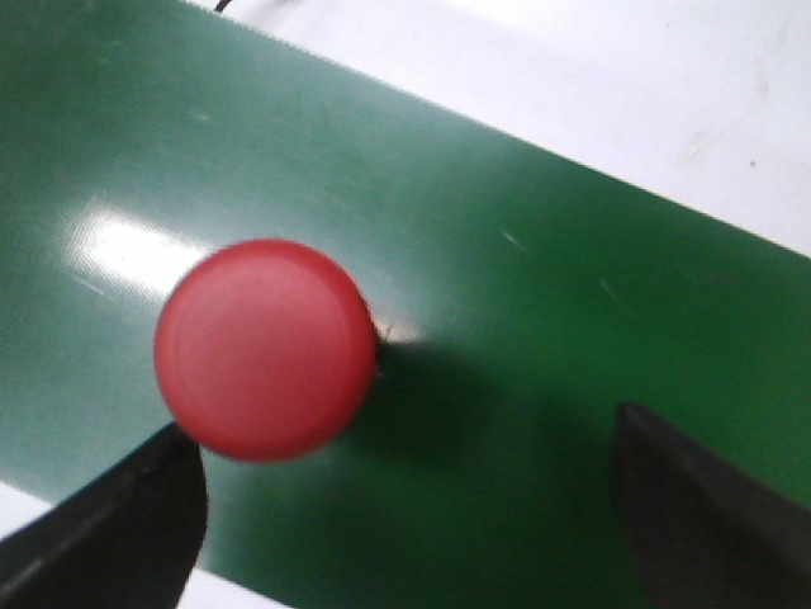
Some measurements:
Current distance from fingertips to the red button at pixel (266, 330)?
4.8 centimetres
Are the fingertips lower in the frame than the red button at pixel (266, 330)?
yes
